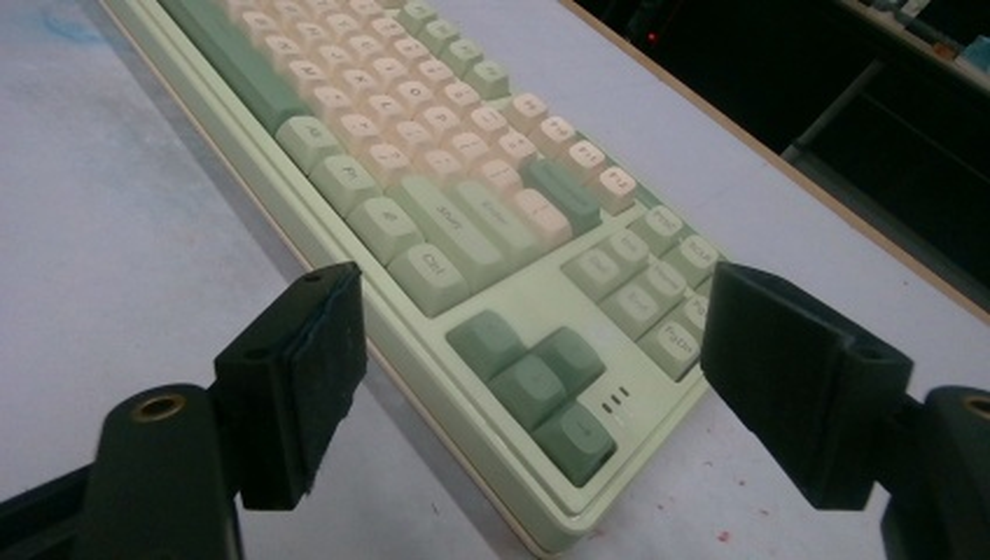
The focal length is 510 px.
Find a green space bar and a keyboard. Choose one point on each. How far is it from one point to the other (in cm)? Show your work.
Green space bar: at (239, 64), depth: about 19.4 cm
Keyboard: at (416, 171), depth: about 19.1 cm
Offset in the image plane: about 8.1 cm
Depth offset = 19.4 - 19.1 = 0.3 cm
Total distance = sqrt(offset in the image plane^2 + depth offset^2) = sqrt(8.1^2 + 0.3^2) = 8.1 cm
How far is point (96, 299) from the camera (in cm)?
14.4
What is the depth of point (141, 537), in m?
0.046
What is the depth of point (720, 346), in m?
0.095
